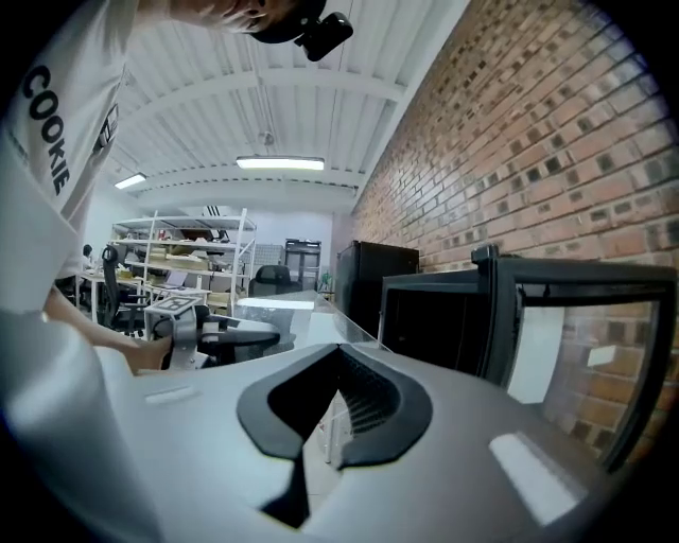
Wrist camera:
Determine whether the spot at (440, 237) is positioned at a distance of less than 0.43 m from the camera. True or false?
False
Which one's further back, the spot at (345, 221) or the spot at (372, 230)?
spot at (345, 221)
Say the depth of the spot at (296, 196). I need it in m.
2.70
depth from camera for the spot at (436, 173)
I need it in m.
0.70
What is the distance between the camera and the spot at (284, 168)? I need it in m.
2.31
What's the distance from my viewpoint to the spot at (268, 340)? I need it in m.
0.19
